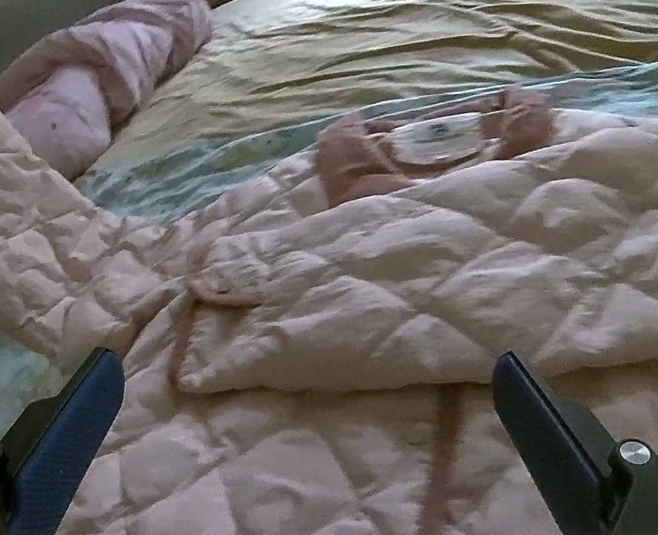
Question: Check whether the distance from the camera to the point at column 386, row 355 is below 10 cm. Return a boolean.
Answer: false

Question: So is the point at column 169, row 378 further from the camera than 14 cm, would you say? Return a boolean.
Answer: true

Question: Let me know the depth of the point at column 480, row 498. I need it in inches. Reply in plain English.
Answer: The estimated depth of the point at column 480, row 498 from the camera is 7.9 in.

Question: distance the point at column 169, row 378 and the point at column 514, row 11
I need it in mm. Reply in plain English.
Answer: Taking depth into account, the point at column 169, row 378 and the point at column 514, row 11 are 724 mm apart.

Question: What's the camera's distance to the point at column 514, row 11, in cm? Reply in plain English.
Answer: In this image, the depth of the point at column 514, row 11 is roughly 62.2 cm.

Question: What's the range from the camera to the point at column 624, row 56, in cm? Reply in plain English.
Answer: The point at column 624, row 56 lies at roughly 43.5 cm from the camera.

